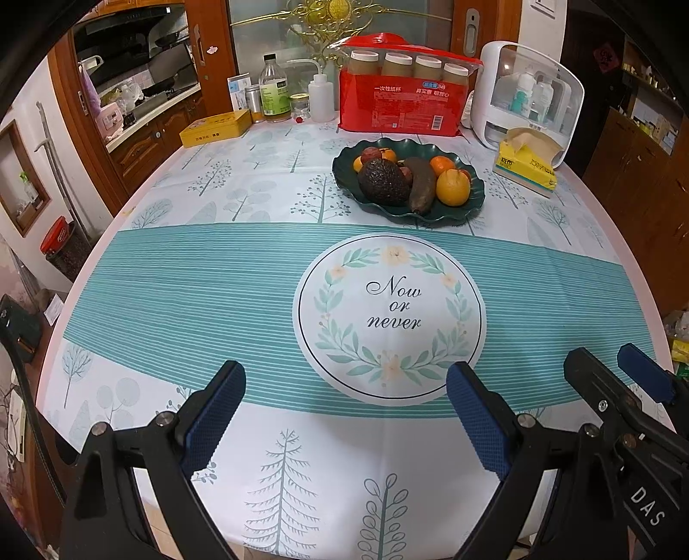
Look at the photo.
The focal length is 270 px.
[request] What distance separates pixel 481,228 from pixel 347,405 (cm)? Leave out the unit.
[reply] 29.4
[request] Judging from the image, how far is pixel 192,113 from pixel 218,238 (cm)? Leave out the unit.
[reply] 181.1
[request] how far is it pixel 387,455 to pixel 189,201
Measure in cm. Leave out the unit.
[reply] 46.7
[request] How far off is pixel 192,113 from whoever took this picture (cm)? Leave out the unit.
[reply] 134.1
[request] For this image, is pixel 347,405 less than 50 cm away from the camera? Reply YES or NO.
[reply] YES
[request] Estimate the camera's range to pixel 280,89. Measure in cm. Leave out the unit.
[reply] 50.4
